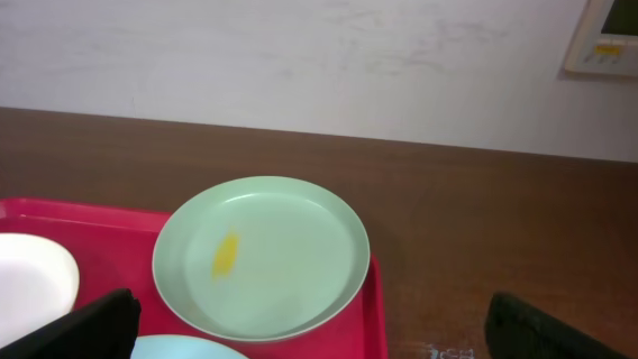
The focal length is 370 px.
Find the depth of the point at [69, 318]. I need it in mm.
The camera is 73mm from the point at [69, 318].

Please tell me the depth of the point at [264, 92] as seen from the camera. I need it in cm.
Roughly 59.7cm.

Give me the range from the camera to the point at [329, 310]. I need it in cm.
29.1cm.

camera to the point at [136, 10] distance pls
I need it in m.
The camera is 0.546m from the point at [136, 10].

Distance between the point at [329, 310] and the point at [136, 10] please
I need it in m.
They're about 0.531m apart.

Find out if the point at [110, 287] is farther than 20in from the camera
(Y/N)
N

